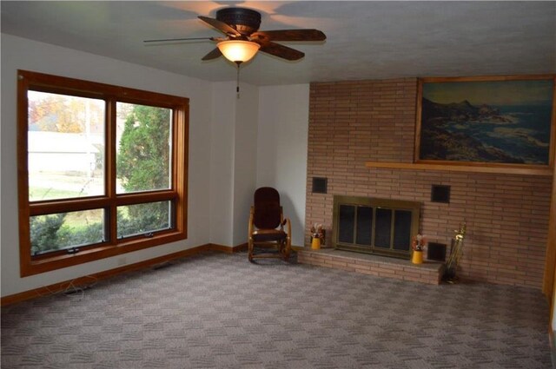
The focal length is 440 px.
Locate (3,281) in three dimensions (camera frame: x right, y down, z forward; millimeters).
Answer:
(-2577, 915, 4098)

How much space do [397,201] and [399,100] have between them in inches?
53.8

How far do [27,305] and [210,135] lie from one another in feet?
11.3

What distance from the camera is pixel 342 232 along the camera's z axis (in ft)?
20.5

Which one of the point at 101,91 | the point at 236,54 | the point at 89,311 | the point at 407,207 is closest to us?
the point at 236,54

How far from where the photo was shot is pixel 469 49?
4.03 metres

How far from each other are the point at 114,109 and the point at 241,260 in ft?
8.58

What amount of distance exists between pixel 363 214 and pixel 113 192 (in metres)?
3.32

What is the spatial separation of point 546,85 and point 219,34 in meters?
3.97

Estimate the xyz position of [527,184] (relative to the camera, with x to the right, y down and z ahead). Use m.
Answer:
(3.00, 0.00, 5.23)

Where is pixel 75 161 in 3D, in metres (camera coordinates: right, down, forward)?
(-2.25, -0.26, 4.83)

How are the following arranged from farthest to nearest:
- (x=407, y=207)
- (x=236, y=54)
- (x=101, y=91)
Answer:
(x=407, y=207)
(x=101, y=91)
(x=236, y=54)

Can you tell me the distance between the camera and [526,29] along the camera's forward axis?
329cm

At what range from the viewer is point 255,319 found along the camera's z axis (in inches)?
158

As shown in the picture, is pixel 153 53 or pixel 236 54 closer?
pixel 236 54

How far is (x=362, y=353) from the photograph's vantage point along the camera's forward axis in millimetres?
3436

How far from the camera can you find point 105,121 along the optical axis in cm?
511

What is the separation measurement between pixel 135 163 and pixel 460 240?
420cm

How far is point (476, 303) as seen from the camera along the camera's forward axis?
15.3 feet

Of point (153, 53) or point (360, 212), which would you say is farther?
point (360, 212)

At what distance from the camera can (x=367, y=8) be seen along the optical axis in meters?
2.93

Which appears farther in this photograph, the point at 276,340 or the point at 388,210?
the point at 388,210

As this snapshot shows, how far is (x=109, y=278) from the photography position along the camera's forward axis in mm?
5094
